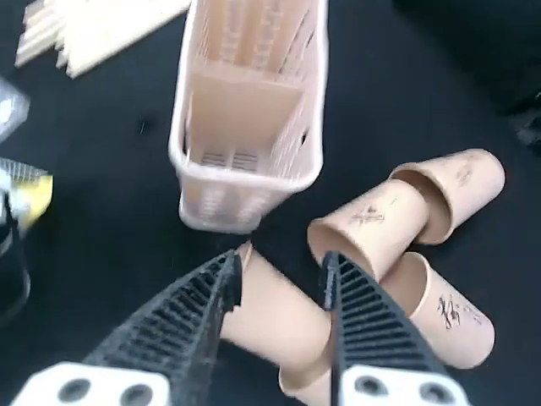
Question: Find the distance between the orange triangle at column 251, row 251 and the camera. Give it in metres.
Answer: I can't see the orange triangle here.

